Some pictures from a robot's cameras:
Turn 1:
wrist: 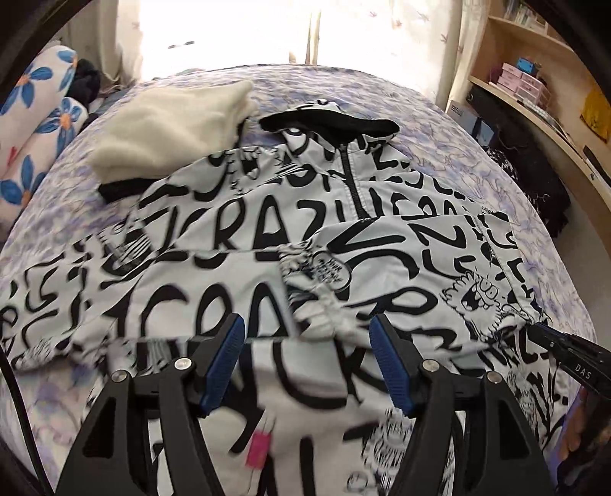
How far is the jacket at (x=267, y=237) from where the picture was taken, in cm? 28.9
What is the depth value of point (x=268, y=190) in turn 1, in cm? 31.5
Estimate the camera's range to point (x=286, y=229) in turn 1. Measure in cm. 30.0
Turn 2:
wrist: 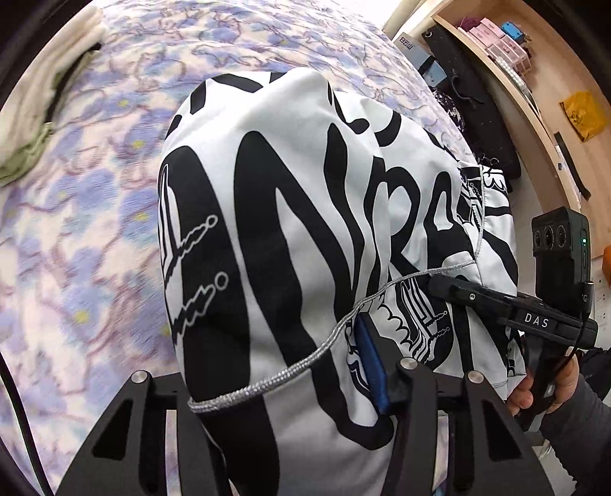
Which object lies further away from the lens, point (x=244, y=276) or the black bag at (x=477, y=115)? black bag at (x=477, y=115)
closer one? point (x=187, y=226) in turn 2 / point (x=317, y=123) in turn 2 point (x=187, y=226) in turn 2
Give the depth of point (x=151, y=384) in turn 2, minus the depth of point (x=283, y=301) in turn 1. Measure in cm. -17.6
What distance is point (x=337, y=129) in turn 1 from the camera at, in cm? 39.9
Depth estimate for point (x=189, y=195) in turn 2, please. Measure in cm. 6.4
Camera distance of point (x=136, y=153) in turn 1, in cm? 28.2
